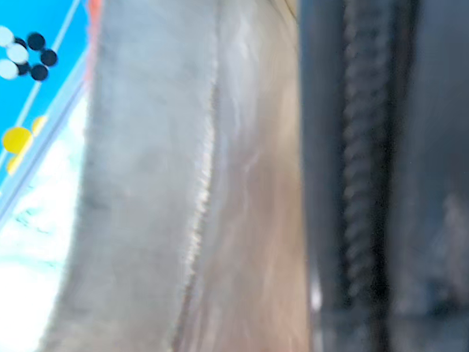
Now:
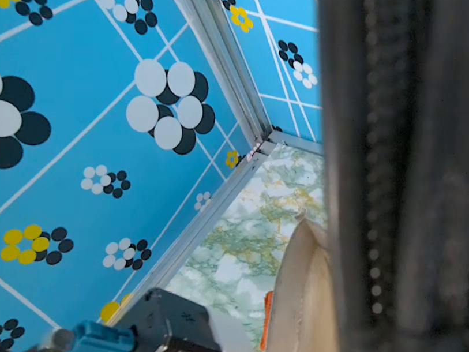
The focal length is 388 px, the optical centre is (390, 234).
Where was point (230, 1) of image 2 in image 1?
out of view
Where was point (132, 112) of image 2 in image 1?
out of view
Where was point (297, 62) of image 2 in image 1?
out of view
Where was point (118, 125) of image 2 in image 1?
out of view
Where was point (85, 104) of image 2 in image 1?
out of view
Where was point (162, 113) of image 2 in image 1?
out of view
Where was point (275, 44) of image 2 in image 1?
out of view
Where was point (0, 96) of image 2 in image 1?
out of view
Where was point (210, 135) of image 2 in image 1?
out of view
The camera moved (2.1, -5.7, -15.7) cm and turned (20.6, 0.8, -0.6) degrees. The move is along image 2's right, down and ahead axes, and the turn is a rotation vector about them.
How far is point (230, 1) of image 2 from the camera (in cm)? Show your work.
In image 1: out of view, so can't triangulate
Estimated depth ≈ 54.2 cm
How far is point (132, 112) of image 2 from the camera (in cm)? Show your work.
In image 1: out of view, so can't triangulate
Estimated depth ≈ 52.5 cm
